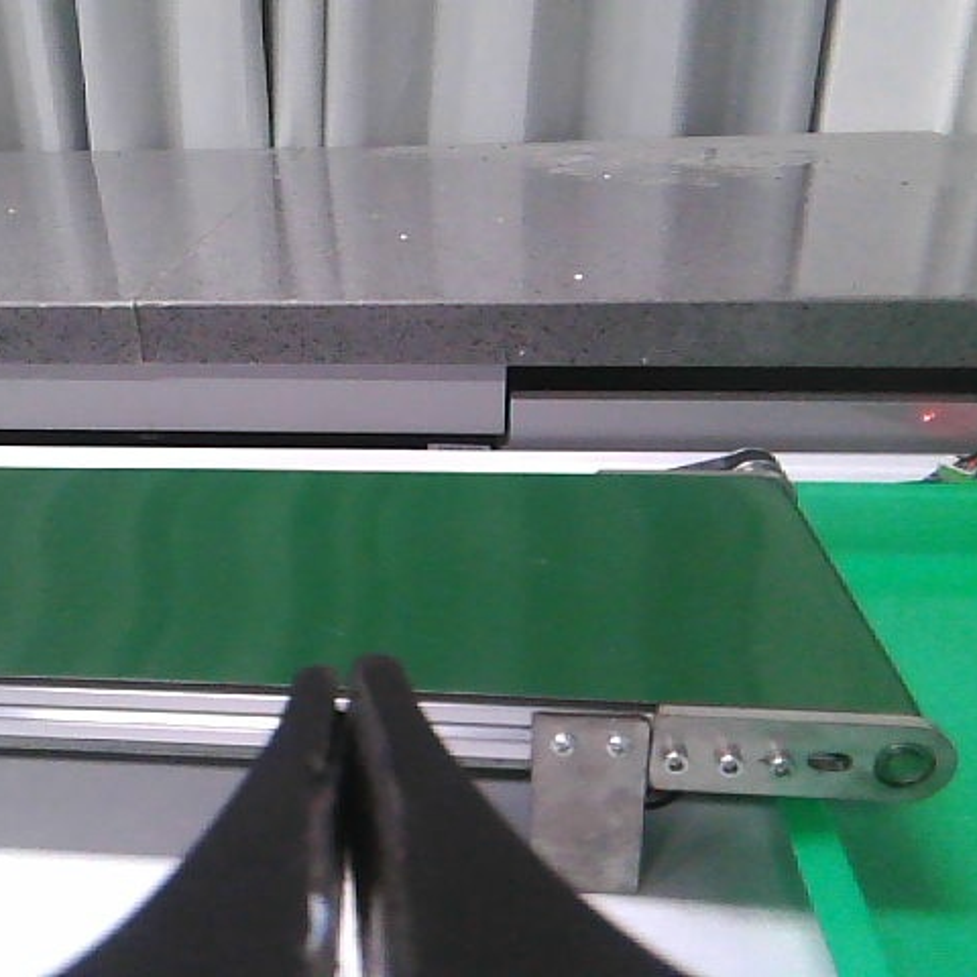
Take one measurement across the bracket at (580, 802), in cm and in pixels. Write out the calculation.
Real size ≈ 3.2 cm
Endpoints: (532, 802), (644, 802)
Size in the image = 644 - 532 = 112 px
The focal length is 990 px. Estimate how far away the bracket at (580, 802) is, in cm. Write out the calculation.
Depth = focal length × real size / size in the image = 990 × 3.2 / 112 = 28.3 cm
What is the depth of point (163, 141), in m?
1.082
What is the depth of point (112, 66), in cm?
103.2
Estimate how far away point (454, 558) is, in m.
0.364
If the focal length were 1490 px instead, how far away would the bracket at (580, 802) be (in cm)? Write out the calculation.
Depth = focal length × real size / size in the image = 1490 × 3.2 / 112 = 42.6 cm
